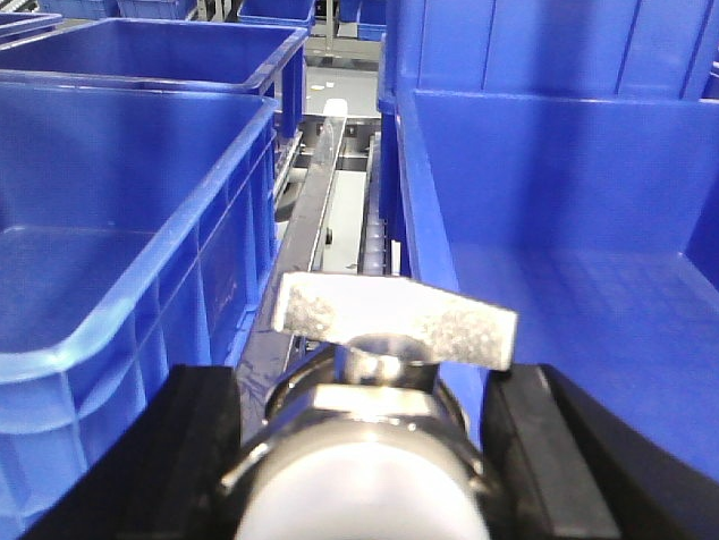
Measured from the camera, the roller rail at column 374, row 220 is 74.0 cm away.
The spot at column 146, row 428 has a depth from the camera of 8.9 cm.
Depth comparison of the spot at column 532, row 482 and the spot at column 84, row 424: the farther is the spot at column 84, row 424.
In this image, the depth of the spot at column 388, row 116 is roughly 60.6 cm.
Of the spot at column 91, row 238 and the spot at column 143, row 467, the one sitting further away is the spot at column 91, row 238.
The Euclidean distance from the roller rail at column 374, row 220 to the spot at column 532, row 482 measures 66.7 cm.
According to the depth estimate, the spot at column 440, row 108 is 55.2 cm from the camera.
